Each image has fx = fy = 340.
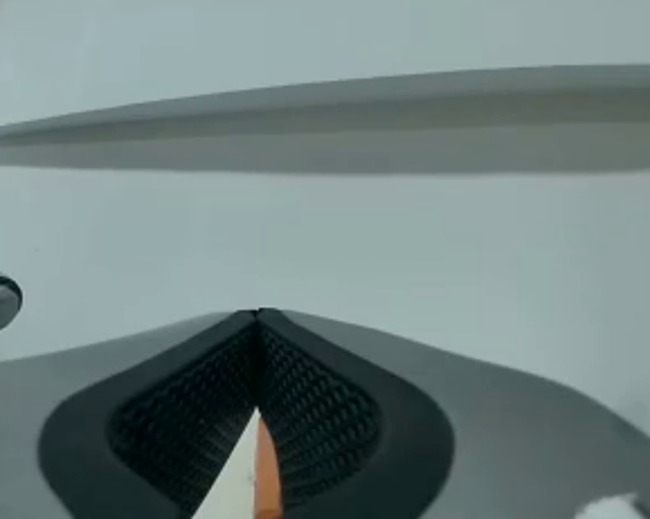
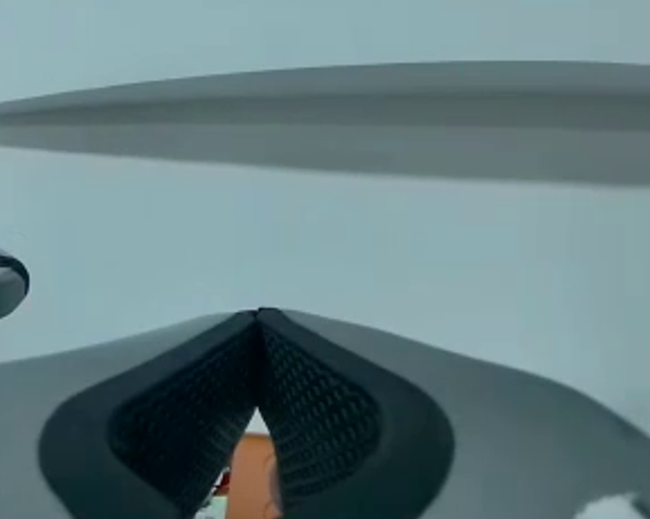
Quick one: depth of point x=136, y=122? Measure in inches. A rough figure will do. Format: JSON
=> {"answer_in": 31}
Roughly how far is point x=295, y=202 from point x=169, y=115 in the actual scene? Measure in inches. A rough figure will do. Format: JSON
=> {"answer_in": 16}
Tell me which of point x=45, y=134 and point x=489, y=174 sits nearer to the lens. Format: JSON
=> {"answer": "point x=489, y=174"}
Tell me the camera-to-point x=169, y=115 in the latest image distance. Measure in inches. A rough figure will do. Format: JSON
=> {"answer_in": 29}
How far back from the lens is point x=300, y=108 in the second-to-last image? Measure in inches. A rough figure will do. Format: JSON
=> {"answer_in": 28}
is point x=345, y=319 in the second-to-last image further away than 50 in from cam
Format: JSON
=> {"answer": false}
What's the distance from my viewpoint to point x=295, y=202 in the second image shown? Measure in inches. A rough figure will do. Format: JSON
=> {"answer_in": 26}
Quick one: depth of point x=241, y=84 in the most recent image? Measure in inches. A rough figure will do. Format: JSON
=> {"answer_in": 22}
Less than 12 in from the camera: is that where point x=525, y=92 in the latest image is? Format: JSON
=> {"answer": false}
